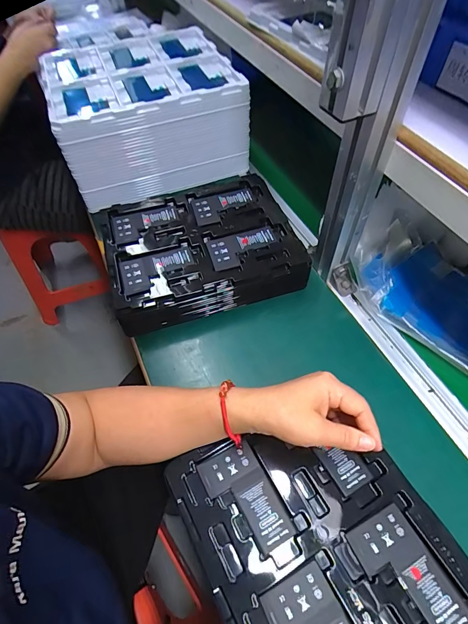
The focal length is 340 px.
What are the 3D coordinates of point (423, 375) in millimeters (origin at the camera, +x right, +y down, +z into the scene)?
(251, 83, 456)

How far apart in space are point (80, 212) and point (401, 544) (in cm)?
96.2

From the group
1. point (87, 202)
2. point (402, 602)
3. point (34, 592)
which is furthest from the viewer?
point (87, 202)

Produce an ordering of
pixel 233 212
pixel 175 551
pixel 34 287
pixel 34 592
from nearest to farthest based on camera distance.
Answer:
1. pixel 34 592
2. pixel 233 212
3. pixel 175 551
4. pixel 34 287

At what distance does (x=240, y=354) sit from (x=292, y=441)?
17.0 cm

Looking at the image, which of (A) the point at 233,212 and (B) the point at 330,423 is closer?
(B) the point at 330,423

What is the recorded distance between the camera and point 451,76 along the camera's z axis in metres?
0.379

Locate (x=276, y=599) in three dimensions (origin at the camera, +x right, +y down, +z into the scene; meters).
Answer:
(0.038, 0.259, 0.310)

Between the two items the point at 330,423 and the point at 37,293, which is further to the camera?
the point at 37,293

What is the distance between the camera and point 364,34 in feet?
0.884

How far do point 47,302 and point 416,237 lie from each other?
1.233m

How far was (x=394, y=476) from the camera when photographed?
14.18 inches

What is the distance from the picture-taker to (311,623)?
30.0cm

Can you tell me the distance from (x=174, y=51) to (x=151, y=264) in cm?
49.3

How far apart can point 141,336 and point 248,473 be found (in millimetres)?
233

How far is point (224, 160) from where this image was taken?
2.156ft

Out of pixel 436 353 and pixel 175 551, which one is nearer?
pixel 436 353

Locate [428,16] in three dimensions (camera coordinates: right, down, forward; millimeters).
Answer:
(158, -241, 281)

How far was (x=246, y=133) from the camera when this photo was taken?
626 mm

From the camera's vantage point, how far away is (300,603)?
0.308 metres

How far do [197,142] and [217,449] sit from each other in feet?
1.668

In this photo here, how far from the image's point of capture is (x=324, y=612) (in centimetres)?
30.4

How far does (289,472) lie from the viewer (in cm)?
36.7
